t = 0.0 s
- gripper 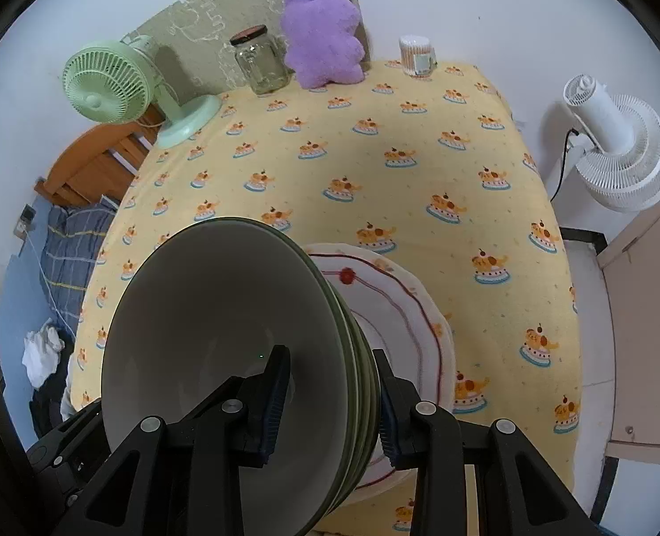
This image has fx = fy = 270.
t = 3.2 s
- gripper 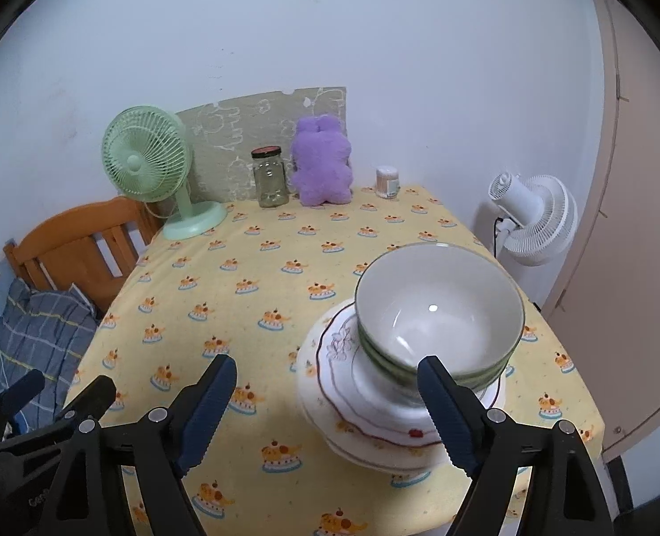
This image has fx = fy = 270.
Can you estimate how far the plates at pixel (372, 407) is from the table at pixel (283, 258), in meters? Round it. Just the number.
0.31
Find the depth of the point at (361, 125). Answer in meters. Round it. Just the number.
0.63
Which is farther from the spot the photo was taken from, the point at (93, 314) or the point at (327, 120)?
point at (93, 314)
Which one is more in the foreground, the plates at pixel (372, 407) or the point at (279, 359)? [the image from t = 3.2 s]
plates at pixel (372, 407)
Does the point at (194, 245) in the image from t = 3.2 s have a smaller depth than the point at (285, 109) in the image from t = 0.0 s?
nope
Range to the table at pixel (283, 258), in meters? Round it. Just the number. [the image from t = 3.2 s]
0.46
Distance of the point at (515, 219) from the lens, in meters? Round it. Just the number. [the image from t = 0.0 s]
0.24
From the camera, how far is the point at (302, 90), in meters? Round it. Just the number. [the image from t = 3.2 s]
0.56
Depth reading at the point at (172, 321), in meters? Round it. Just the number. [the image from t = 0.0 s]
0.12
